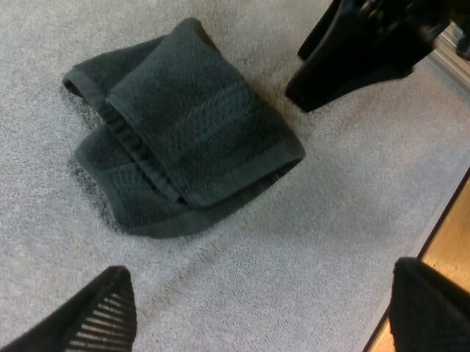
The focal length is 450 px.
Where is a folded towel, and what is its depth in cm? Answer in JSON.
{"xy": [184, 128], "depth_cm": 34.0}
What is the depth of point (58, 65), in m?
0.372
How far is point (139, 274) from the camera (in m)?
0.319
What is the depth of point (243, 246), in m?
0.356
